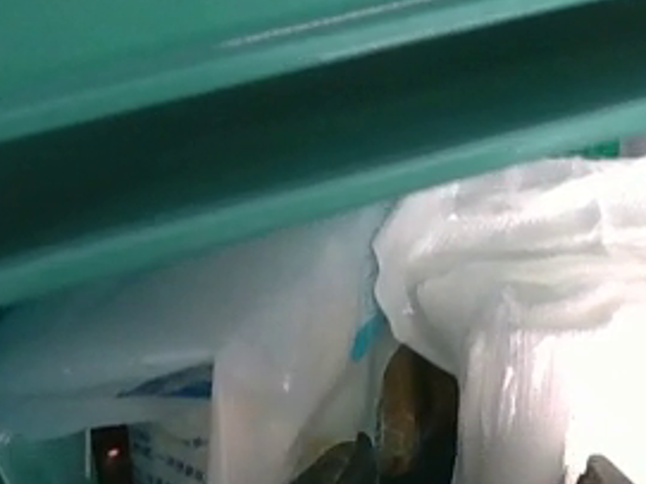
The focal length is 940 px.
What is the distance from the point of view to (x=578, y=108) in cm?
8.3

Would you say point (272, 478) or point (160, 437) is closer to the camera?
point (272, 478)

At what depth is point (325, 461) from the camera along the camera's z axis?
13.1cm

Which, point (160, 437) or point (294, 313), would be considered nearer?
point (294, 313)

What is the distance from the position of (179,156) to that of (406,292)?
0.177 ft

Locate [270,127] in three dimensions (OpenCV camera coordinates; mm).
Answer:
(-5, -10, 91)

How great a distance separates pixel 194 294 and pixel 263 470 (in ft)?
0.083

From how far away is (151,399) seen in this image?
131mm

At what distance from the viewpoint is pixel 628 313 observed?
12.4cm

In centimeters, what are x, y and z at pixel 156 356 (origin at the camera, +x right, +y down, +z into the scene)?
(-2.0, 1.4, 11.7)

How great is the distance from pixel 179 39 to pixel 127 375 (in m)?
0.052

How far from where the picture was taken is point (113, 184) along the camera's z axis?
0.086 meters

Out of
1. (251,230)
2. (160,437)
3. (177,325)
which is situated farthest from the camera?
(160,437)

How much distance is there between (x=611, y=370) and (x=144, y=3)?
78 millimetres

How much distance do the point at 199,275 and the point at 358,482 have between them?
0.037 meters

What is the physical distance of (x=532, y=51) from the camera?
3.76 inches

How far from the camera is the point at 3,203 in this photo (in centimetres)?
8.6

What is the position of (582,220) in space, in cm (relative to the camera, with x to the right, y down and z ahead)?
(3.8, -0.3, 13.4)

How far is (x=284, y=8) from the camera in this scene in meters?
0.083

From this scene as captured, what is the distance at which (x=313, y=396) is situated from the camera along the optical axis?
12.6 centimetres

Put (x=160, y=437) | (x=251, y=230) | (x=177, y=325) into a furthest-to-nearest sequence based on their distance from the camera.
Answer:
(x=160, y=437) → (x=177, y=325) → (x=251, y=230)
